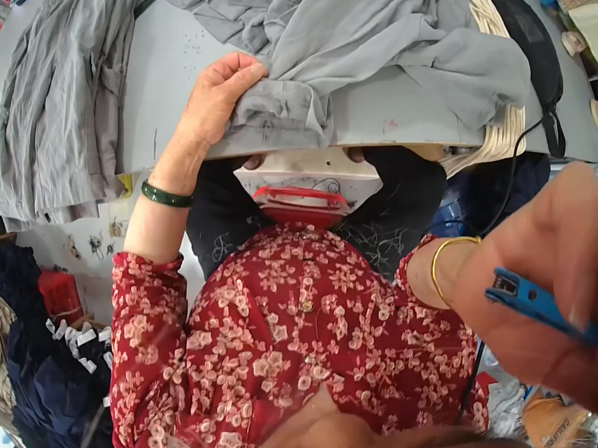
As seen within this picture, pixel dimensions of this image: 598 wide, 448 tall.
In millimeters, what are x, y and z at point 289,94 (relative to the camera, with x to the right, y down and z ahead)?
(-10, -137, 243)

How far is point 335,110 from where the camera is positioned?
0.29 meters

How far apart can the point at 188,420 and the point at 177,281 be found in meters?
0.19

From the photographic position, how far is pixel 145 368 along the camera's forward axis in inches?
6.81

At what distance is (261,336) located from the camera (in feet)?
0.74

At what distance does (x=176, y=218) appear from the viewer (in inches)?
10.90

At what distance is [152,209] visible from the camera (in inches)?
9.82

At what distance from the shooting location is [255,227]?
474 mm

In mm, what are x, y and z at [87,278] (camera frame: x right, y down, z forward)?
(-1296, 351, 1122)

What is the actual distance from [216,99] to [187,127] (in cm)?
4.3

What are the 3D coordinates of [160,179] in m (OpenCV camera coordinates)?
(-0.155, -0.049, 0.250)

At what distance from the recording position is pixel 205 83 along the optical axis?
0.718ft

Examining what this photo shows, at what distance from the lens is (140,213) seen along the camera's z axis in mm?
252

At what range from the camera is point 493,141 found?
0.940ft
